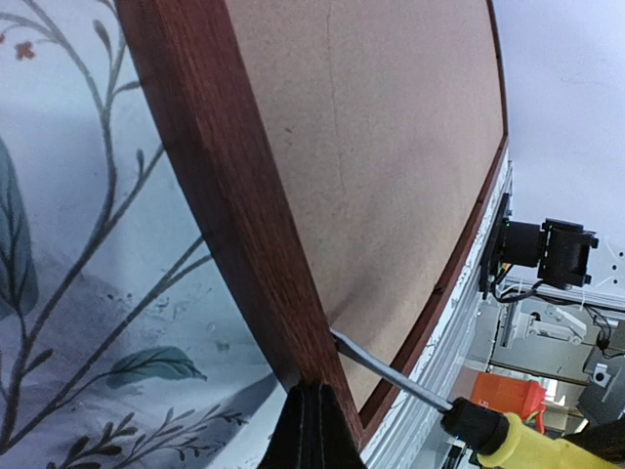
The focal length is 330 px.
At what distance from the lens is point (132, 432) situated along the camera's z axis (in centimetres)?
6.2

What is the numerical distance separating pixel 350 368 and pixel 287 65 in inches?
4.09

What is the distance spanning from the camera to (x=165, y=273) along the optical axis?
0.067 metres

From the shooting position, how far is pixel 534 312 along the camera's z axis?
1092 mm

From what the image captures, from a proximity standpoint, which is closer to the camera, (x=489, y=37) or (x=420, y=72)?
(x=420, y=72)

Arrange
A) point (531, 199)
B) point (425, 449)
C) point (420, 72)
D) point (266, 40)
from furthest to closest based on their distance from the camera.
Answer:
point (531, 199) → point (425, 449) → point (420, 72) → point (266, 40)

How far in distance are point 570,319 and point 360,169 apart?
1.367 m

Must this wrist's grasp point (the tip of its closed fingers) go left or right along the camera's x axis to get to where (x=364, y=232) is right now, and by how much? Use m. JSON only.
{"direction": "right", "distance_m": 0.019}

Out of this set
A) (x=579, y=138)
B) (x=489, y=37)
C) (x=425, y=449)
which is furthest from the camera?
(x=579, y=138)

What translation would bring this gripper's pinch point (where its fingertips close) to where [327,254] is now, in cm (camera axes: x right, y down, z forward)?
(0.5, -4.5, 0.4)

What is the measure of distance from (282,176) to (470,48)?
22.4cm

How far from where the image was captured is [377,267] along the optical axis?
0.405ft

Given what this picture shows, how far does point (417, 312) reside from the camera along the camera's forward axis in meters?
0.169

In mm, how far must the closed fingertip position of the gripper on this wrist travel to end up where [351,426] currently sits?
35

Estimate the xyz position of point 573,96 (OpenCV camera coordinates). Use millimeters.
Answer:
(452, -228, 413)

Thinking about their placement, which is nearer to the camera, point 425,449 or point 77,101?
point 77,101

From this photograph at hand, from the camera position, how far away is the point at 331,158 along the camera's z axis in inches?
3.66

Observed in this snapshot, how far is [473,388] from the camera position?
607mm

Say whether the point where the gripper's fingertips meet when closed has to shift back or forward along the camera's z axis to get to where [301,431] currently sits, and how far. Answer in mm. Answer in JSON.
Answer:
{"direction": "back", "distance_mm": 25}

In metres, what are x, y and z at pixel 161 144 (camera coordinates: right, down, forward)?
(-0.030, -0.018, 0.062)

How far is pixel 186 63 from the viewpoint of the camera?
50mm

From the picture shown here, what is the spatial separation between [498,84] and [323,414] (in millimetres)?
403

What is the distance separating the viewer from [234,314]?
8.4cm

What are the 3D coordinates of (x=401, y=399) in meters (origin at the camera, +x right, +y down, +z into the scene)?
(0.063, 0.116, 0.203)

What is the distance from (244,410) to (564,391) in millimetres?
5575

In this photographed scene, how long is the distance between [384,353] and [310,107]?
0.367 feet

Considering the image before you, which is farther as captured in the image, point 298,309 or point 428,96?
point 428,96
